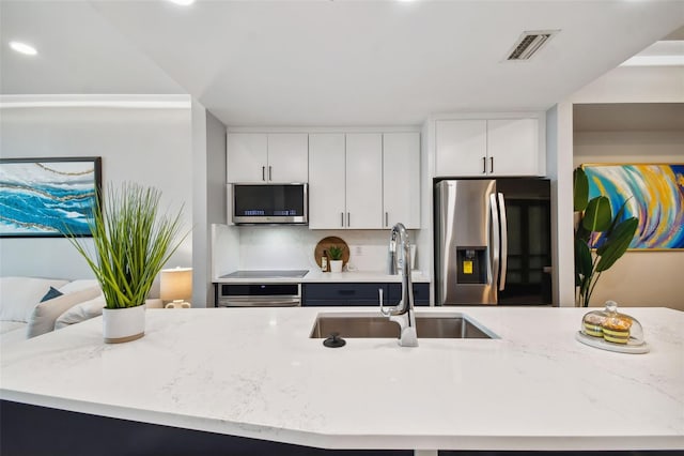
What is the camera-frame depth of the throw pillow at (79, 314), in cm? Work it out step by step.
Edges: (55, 324), (104, 303)
Real span across the line of sight ~ 36.0 cm
Span in pixels = sqrt((104 - 55)**2 + (324 - 303)**2) = 53 px
Focal length ~ 310 px
Distance from the camera = focal length * real span / span in pixels = 310 * 36.0 / 53 = 210.6 cm
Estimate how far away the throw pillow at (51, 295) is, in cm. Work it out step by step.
Edges: (40, 301), (63, 293)
Real span across the line of sight ~ 23.1 cm
Span in pixels = sqrt((63 - 40)**2 + (301 - 293)**2) = 24 px
Distance from the camera = focal length * real span / span in pixels = 310 * 23.1 / 24 = 298.4 cm
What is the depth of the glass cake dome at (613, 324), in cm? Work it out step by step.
Edges: (577, 334), (644, 334)
Real span across the line of sight ~ 22.3 cm
Span in pixels = 644 - 577 = 67 px
Distance from the camera = focal length * real span / span in pixels = 310 * 22.3 / 67 = 103.2 cm
